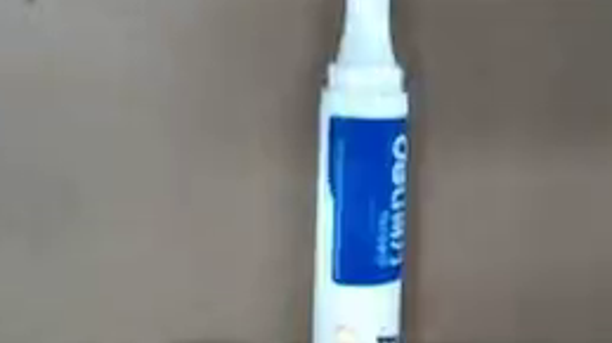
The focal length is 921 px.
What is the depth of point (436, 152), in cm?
16.4
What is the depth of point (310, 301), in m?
0.167
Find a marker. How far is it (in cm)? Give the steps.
Pixel: (360, 294)
Endpoints: (313, 301), (403, 305)
Size in pixels = sqrt((403 - 313)^2 + (305 - 301)^2) = 90 px
True size: about 1.5 cm
Depth = focal length * true size / size in pixels = 921 * 1.5 / 90 = 15.3 cm
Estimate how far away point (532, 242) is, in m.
0.165
